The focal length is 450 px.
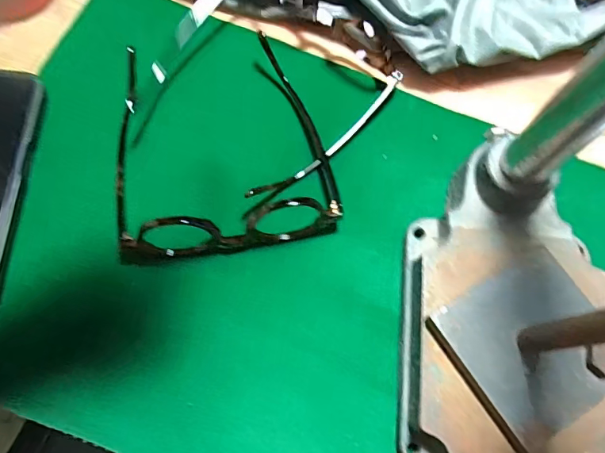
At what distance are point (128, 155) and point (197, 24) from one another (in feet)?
0.40

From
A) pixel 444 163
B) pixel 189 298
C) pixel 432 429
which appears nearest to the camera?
pixel 432 429

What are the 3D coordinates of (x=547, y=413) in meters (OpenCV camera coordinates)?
(0.122, 0.093, 0.224)

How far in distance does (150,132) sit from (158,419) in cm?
18.5

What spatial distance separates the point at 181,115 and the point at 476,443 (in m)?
0.27

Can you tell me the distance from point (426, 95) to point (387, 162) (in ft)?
0.23

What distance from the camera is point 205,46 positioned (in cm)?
34.1

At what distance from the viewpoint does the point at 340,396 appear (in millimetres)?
262

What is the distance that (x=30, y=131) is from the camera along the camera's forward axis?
297 mm

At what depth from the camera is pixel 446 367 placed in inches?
9.40

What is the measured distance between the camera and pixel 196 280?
28.0cm

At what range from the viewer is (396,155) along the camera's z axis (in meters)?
0.32

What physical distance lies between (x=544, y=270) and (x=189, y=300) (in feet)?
0.68

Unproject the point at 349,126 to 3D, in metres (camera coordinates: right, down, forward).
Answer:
(0.033, -0.070, 0.316)

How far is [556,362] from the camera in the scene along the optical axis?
234mm

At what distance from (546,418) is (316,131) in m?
0.21

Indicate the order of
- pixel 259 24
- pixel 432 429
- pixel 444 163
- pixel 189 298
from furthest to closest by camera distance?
pixel 259 24
pixel 444 163
pixel 189 298
pixel 432 429

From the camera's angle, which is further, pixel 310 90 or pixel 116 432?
pixel 310 90

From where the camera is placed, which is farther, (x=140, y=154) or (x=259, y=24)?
(x=259, y=24)

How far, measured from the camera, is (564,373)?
0.23 metres

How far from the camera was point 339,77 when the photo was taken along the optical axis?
335 millimetres

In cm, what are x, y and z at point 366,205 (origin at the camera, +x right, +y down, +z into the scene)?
(4.3, -1.4, 30.2)
